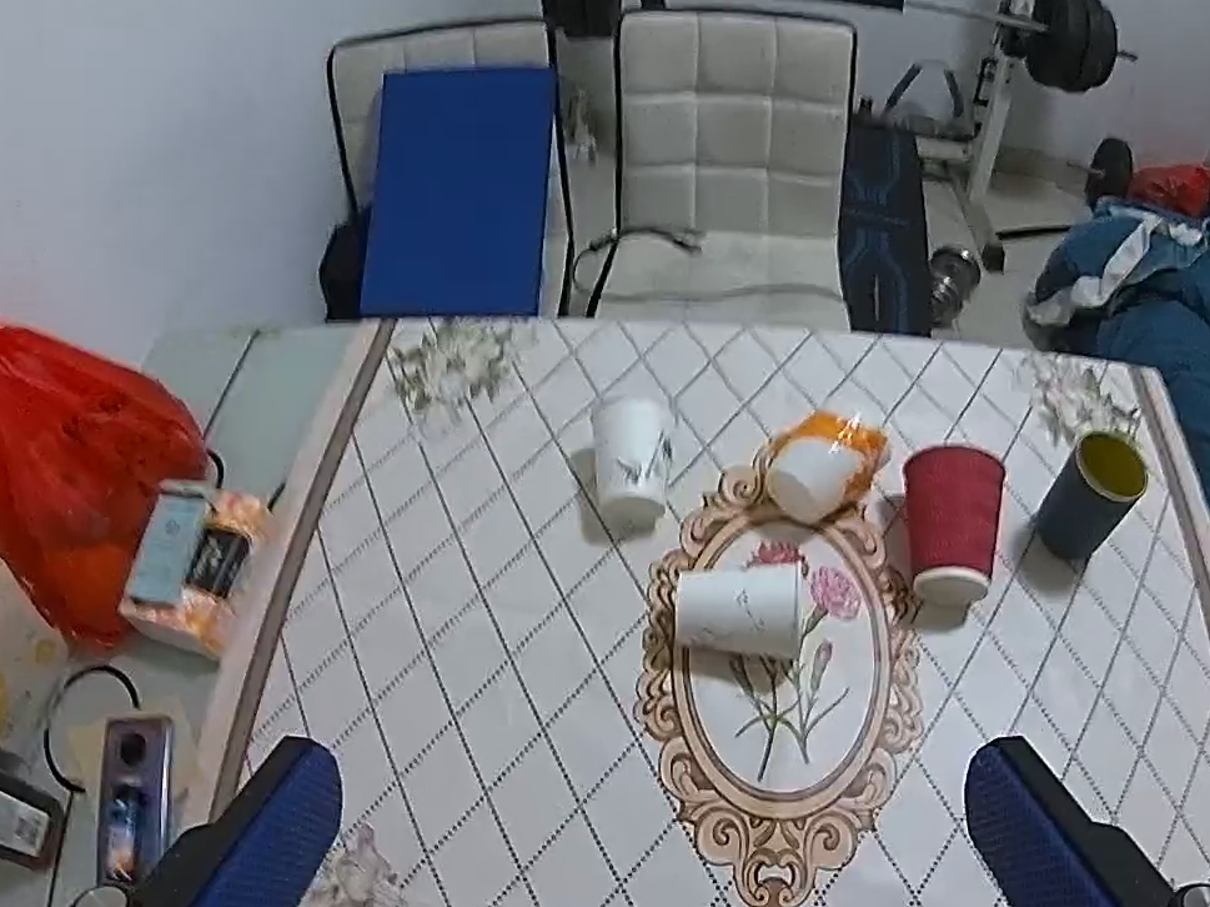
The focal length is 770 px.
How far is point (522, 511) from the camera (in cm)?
63.1
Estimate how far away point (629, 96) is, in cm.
112.7
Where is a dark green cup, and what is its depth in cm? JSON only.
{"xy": [1104, 472], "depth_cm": 54.4}
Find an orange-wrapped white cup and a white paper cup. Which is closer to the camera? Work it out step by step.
Orange-wrapped white cup: at (827, 461), depth ~ 57.7 cm
White paper cup: at (751, 614), depth ~ 51.2 cm
Comparison: 51.2 < 57.7
Closer: white paper cup
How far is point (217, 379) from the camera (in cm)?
73.3
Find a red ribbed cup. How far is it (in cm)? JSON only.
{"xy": [952, 484], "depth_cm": 55.1}
